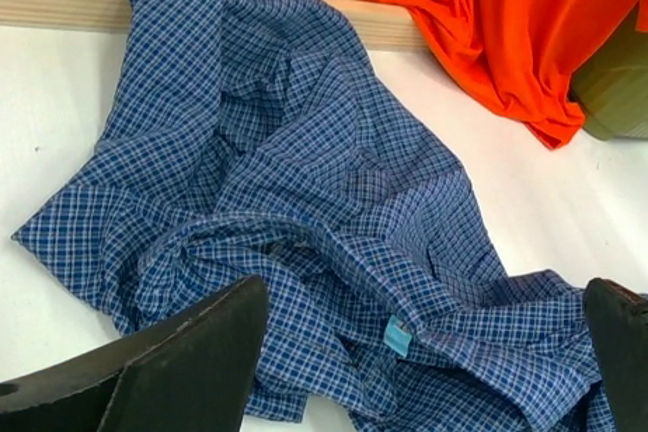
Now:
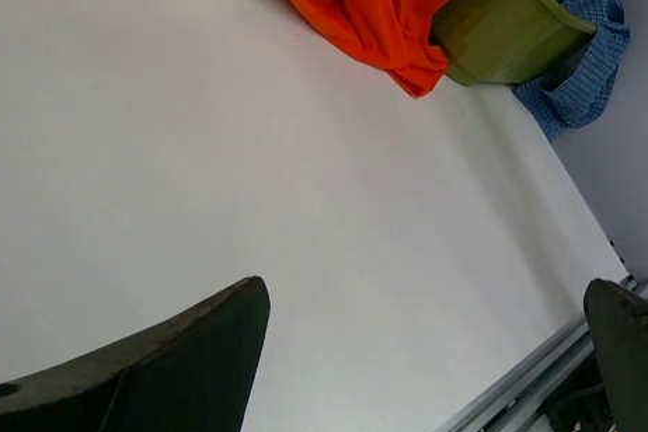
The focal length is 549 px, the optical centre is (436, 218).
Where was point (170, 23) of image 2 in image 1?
hidden
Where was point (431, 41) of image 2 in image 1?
[569, 98]
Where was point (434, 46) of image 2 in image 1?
[572, 103]
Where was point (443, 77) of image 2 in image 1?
[580, 131]
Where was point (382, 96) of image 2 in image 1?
[518, 147]
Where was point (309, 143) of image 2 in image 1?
hidden
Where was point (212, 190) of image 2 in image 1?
hidden
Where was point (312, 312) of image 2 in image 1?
hidden
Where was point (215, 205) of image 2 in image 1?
hidden
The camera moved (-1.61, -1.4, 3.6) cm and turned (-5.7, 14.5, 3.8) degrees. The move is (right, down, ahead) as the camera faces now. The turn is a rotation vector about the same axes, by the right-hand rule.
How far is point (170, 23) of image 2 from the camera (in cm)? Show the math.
In image 1: hidden, so can't triangulate
Estimated depth: about 47.2 cm
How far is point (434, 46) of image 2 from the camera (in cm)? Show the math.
In image 1: (572, 103)
Lens distortion: small
Corrected for the turn = (572, 103) rotated by (5.7, -14.5, -3.8) degrees = (422, 44)
Shift in x = 422 - 434 = -12 px
Pixels from centre = 422 - 436 = -14 px
Depth = (focal length * move right - pixels from centre * move ahead) / shift = (549 * (-1.61) - (-14) * 3.6) / (-12) = (-883.89 - (-50.4)) / (-12) = -833.49 / (-12) = 69.5 cm
